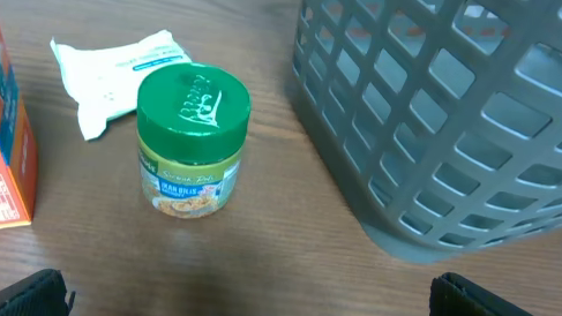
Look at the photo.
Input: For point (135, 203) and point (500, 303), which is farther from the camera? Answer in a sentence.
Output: Of point (135, 203) and point (500, 303), the more distant from the viewpoint is point (135, 203).
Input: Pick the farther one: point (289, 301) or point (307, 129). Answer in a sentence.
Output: Looking at point (289, 301) and point (307, 129), the one further back is point (307, 129).
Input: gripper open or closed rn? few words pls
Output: Open, jaws apart
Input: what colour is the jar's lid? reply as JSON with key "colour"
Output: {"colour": "green"}
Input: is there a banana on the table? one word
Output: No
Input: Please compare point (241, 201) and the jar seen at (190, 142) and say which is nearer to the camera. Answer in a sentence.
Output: Comparing how far point (241, 201) and the jar seen at (190, 142) are from the camera, the nearer is the jar seen at (190, 142).
